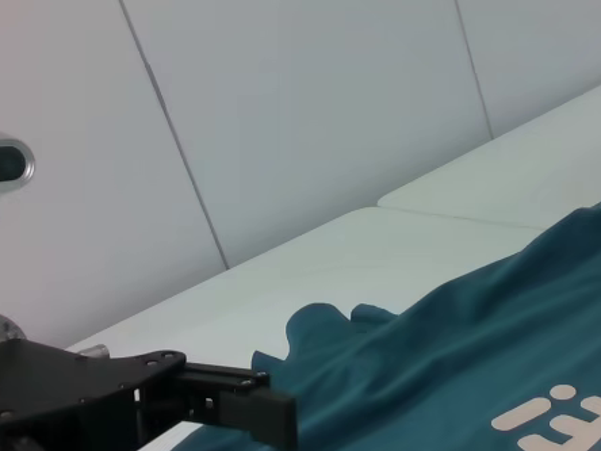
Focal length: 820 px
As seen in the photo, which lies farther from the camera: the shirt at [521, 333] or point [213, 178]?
point [213, 178]
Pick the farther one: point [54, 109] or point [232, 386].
point [54, 109]
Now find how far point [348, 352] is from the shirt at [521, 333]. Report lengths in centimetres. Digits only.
11.8
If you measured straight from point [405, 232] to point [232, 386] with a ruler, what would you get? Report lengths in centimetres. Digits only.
45.0
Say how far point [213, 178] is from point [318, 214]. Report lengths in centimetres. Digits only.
13.5
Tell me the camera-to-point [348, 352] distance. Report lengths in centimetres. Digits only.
55.1
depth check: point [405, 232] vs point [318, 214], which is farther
point [318, 214]
